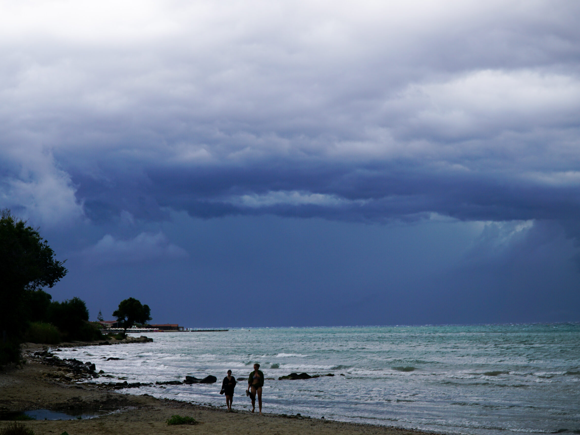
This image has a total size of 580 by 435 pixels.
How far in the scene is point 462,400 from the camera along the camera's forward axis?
25484 millimetres

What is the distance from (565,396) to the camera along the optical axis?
2600cm

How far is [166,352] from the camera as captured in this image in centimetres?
7102

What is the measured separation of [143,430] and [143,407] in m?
6.76

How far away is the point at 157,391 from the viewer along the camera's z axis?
3050 cm

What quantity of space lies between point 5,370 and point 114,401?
1223cm

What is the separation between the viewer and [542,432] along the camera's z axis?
1822cm

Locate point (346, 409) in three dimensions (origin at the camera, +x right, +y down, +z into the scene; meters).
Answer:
(2.69, 9.03, 24.22)

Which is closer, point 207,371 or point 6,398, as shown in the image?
point 6,398

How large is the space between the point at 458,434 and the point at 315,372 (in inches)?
969

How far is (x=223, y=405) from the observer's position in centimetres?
2534

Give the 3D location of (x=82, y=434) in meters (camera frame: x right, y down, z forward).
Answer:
(-6.11, 6.40, 15.36)

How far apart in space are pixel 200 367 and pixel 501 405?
96.8ft

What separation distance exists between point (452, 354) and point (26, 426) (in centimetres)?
4730

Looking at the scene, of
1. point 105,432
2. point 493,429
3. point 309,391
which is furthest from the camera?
point 309,391

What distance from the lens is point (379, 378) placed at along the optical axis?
35875 millimetres

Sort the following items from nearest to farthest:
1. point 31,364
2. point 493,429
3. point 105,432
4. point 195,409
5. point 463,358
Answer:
point 105,432, point 493,429, point 195,409, point 31,364, point 463,358

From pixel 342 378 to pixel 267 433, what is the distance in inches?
838

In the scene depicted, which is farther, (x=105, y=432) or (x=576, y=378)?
(x=576, y=378)

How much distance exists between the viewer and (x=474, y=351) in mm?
57472

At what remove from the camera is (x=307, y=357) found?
186 feet

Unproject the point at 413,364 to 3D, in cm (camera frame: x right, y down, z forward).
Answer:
(1071, 1274, 4442)

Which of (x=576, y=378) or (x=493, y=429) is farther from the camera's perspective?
(x=576, y=378)
